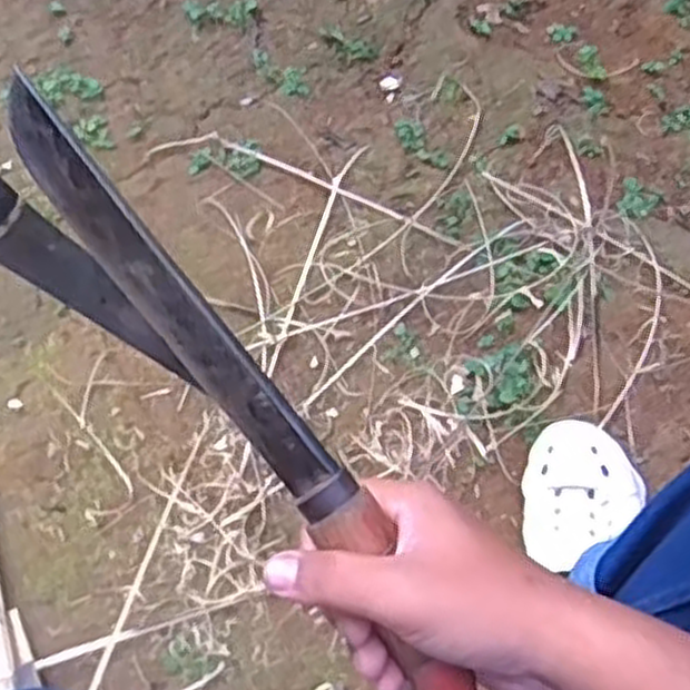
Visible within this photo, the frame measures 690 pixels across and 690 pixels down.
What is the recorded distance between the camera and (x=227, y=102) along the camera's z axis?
108.4 centimetres

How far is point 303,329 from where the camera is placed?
36.87 inches

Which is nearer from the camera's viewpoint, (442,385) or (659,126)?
(442,385)

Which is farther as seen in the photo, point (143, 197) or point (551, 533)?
point (143, 197)

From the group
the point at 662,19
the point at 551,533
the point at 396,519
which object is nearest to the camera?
the point at 396,519

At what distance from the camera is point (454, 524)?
0.384m

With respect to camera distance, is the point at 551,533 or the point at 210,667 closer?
the point at 551,533

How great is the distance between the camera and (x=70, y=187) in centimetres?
39.0

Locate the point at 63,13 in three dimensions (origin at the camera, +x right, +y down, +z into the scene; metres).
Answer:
(-0.370, -0.438, 1.175)

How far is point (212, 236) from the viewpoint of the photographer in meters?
1.005

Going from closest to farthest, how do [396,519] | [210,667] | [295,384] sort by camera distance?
[396,519], [210,667], [295,384]

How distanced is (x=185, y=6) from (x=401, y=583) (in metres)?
0.966

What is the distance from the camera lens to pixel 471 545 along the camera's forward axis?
37.5 cm

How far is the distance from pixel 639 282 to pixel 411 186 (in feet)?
0.911

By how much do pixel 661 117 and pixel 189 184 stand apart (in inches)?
21.69

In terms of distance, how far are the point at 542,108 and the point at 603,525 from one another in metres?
0.489

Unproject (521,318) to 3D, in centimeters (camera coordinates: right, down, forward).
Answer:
(18.2, -2.7, 90.0)

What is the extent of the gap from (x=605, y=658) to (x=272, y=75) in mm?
889

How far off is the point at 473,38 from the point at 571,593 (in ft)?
2.769

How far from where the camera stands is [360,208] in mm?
997

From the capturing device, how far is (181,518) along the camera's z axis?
2.875 feet

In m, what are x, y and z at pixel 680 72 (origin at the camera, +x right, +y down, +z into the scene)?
(0.395, -0.320, 1.000)

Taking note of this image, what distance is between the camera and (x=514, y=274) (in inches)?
36.08
